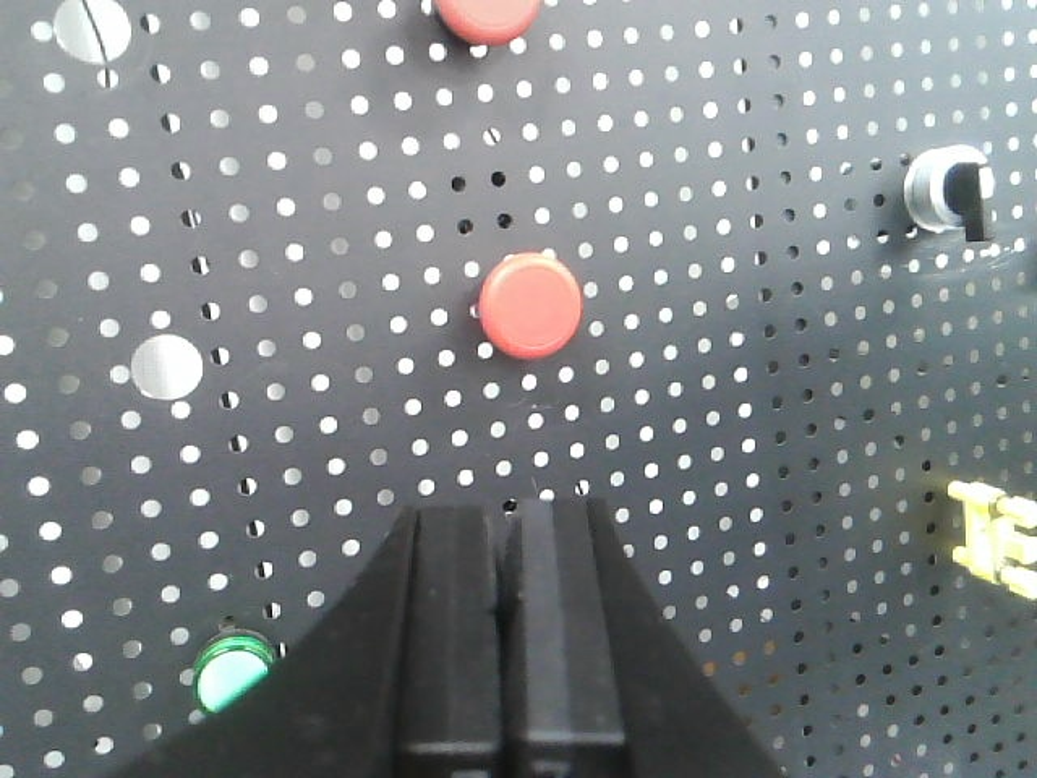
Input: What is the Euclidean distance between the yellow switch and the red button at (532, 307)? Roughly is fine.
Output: 24 cm
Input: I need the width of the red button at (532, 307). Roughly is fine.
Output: 4 cm
